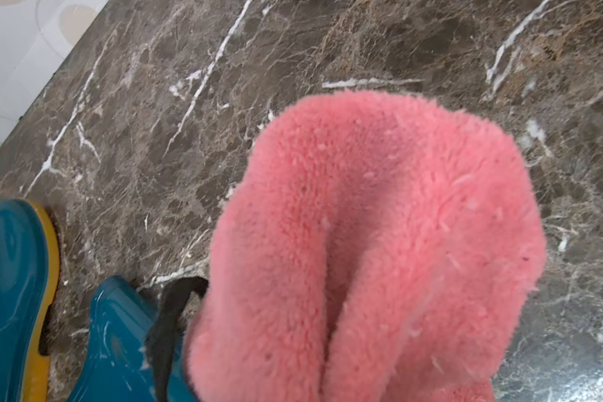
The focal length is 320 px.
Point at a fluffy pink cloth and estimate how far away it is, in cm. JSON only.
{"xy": [411, 259], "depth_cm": 7.7}
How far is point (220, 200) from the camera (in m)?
0.310
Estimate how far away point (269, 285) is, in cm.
7.6
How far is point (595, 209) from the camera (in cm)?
20.5
